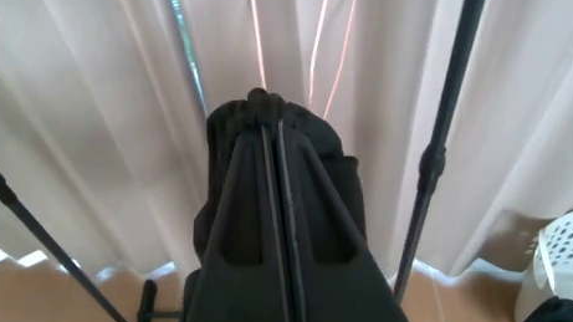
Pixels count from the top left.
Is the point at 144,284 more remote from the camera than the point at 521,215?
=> Yes
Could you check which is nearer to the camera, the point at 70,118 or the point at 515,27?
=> point at 515,27
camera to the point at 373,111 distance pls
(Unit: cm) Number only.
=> 84.6
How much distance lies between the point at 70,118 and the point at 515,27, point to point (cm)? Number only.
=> 85.6
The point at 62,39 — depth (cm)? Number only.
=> 63.9
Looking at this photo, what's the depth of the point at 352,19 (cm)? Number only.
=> 68.8
